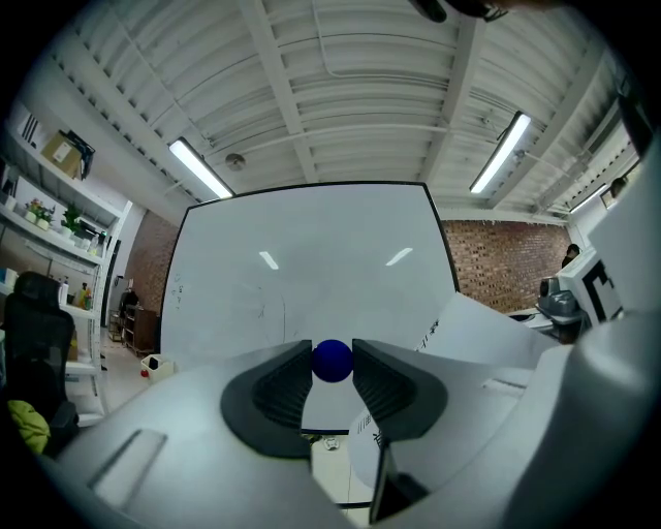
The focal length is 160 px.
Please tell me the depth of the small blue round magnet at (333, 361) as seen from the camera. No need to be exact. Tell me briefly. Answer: 95 millimetres from the camera.
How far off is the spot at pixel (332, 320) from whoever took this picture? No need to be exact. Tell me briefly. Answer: 429 millimetres, roughly.
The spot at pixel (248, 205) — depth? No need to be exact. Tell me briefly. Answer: Somewhere near 595 millimetres.
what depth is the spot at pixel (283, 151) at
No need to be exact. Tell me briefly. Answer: Close to 1507 millimetres.
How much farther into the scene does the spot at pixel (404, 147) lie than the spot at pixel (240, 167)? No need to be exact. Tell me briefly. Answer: Around 193 millimetres, I think.
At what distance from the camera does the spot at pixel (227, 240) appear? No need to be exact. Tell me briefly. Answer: The camera is 543 millimetres from the spot at pixel (227, 240).
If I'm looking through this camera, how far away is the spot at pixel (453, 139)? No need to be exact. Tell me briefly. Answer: The camera is 1210 millimetres from the spot at pixel (453, 139).
